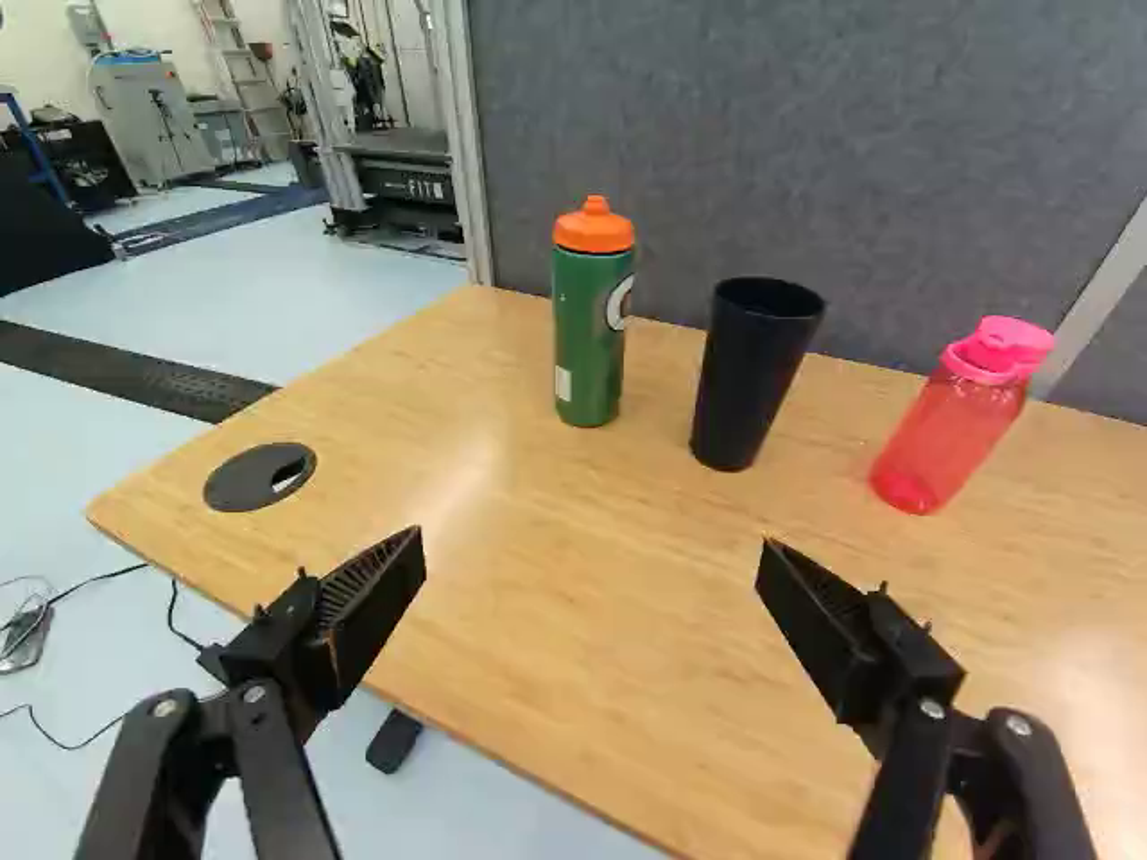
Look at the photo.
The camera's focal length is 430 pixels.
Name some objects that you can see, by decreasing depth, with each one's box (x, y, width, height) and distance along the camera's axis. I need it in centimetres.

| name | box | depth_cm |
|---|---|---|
| metal ladder | [192, 0, 100, 161] | 542.1 |
| green bottle | [552, 195, 82, 231] | 35.5 |
| black cup | [690, 278, 136, 193] | 32.8 |
| pink water bottle | [869, 315, 185, 199] | 31.2 |

